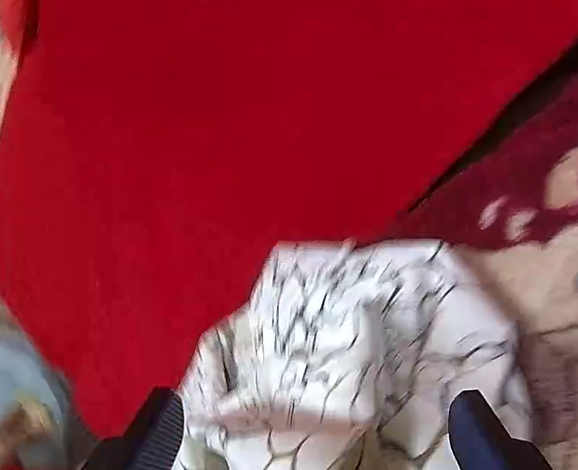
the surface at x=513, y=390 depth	15.6 cm
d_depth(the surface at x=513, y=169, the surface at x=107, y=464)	19.2 cm
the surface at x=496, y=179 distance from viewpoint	28.3 cm
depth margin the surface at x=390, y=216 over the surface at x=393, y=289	14.1 cm
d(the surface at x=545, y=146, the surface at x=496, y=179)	4.2 cm
